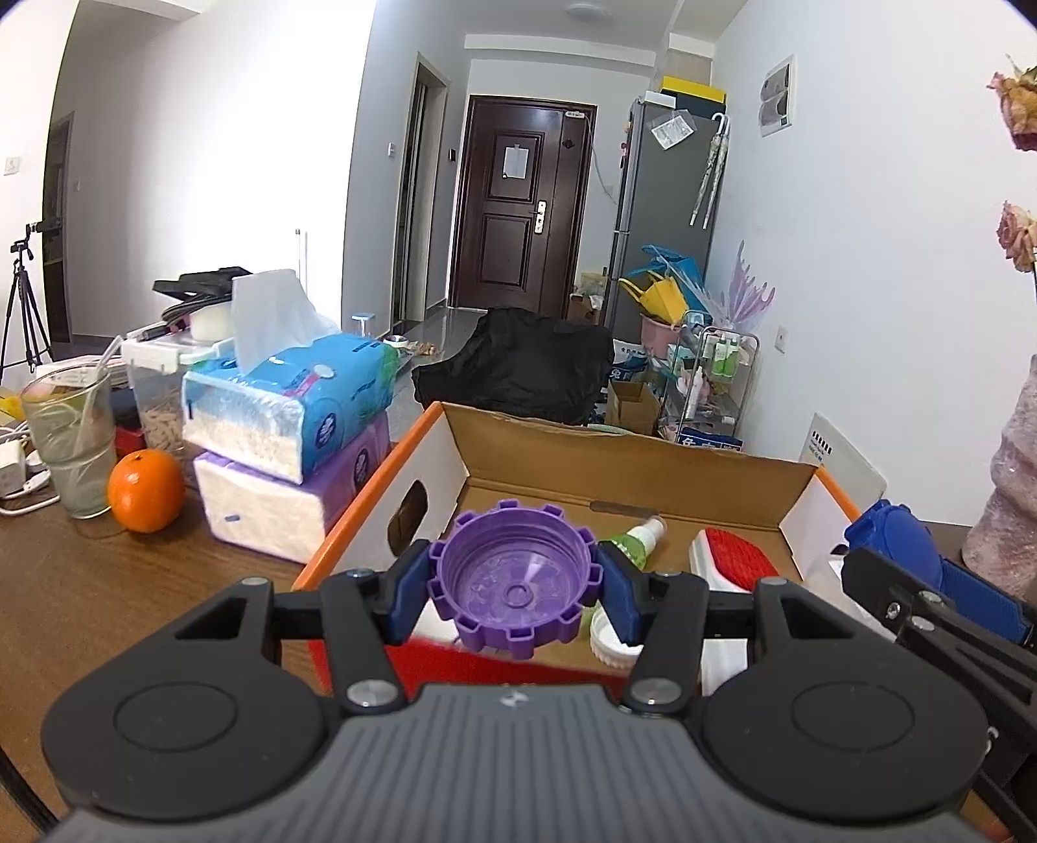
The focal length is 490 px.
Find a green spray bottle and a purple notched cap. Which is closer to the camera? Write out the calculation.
Green spray bottle: pixel (638, 538), depth ~ 31.5 cm
Purple notched cap: pixel (518, 583), depth ~ 14.6 cm
Depths: 14.6 < 31.5
Answer: purple notched cap
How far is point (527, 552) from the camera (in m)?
0.155
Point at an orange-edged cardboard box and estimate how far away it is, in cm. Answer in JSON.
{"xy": [621, 455], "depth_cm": 37.0}
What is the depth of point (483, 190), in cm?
407.2
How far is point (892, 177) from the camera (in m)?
0.829
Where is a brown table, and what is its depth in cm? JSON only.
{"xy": [129, 583], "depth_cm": 23.0}
